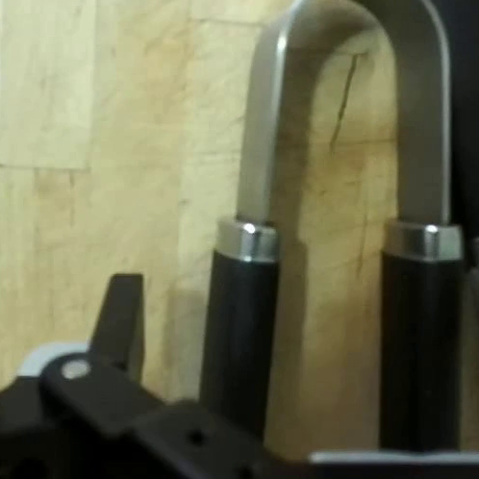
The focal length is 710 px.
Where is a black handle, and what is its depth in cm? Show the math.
Location: (238, 342)
Opposite edges: (204, 341), (272, 348)
Size in the image = sqrt((272 - 204)^2 + (348 - 341)^2) = 68 px
Actual size ≈ 1.6 cm
Depth = focal length * actual size / size in the image = 710 * 1.6 / 68 = 16.7 cm
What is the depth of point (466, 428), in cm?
19.6
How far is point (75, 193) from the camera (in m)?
0.18
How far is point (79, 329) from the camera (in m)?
0.18
